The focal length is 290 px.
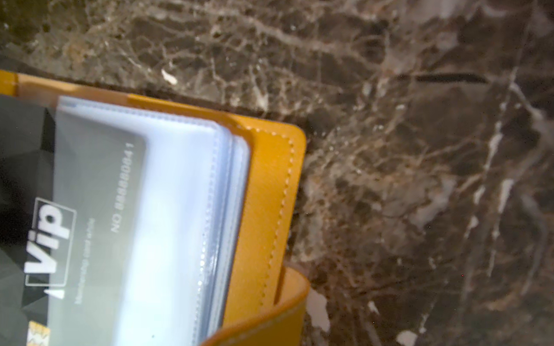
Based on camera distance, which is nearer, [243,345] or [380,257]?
[243,345]

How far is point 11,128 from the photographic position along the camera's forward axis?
8.6cm

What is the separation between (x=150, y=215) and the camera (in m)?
0.082

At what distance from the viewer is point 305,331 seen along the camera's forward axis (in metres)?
0.092

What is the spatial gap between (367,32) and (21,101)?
0.344ft

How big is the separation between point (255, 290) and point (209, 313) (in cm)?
1.5

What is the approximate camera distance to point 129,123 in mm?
82

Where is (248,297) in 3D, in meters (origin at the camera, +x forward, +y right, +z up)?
(0.085, -0.009, -0.035)

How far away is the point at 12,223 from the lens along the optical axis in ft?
0.288

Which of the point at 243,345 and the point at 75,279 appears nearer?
the point at 243,345

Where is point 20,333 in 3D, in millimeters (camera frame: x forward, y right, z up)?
(90, -90, -52)

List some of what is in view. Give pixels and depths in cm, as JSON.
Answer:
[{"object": "table", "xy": [470, 129], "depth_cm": 8.2}, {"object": "card holder", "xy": [269, 179], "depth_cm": 8.4}]

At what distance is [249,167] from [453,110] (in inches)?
2.23

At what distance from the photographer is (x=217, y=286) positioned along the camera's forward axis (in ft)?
0.273

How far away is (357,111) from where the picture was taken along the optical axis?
0.283 ft

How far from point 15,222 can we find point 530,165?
0.152m

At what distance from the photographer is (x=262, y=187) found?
8.5cm
